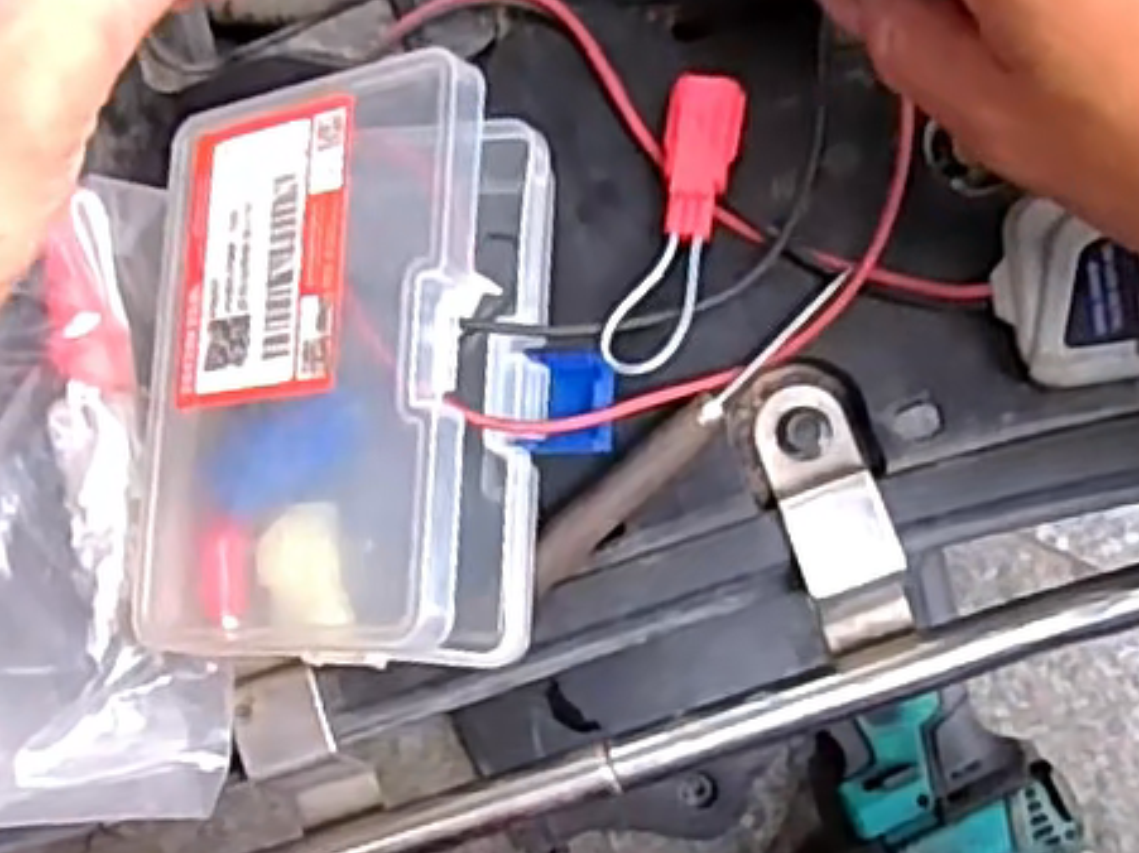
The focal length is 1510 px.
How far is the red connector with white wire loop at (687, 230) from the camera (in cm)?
36.5
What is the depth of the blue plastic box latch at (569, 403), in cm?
37.3
